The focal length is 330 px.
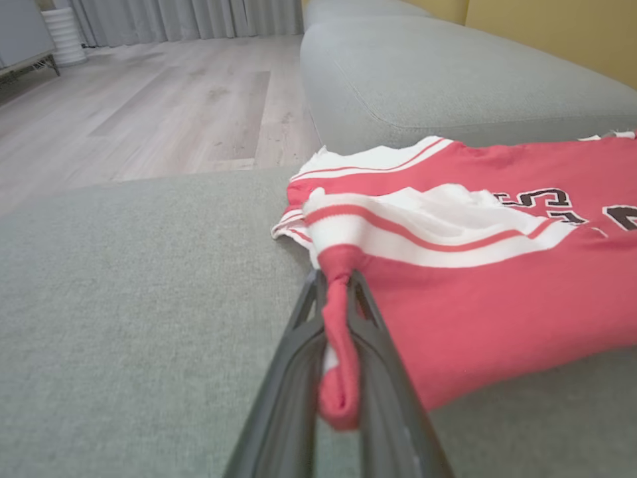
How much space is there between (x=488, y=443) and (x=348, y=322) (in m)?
0.087

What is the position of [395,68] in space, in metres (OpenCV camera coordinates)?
(0.150, -0.333, 0.633)

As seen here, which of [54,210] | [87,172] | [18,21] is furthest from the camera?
[18,21]

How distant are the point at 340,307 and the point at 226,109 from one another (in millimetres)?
1647

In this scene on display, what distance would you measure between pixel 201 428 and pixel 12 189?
135.4 centimetres

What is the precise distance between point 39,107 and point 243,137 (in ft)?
4.241

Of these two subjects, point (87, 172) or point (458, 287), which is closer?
point (458, 287)

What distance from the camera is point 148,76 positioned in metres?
2.092

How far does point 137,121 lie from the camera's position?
1.477 m

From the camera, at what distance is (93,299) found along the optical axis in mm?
191

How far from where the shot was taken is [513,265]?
159 millimetres

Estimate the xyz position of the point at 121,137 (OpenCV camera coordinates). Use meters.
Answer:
(-0.803, -0.415, 1.353)

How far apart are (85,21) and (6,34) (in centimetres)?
141.4

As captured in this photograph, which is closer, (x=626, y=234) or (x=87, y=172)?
(x=626, y=234)

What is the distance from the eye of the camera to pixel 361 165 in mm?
289

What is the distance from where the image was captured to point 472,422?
12.1 cm

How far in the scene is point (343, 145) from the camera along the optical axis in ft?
2.121

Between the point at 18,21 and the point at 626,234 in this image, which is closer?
the point at 626,234

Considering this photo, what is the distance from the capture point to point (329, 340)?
7.9cm

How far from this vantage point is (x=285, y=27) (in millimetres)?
3079

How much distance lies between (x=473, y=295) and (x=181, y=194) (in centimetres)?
24.9

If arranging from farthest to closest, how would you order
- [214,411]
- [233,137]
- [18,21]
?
[18,21] > [233,137] > [214,411]

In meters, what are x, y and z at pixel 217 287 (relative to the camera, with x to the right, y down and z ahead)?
(-0.058, 0.028, 0.187)
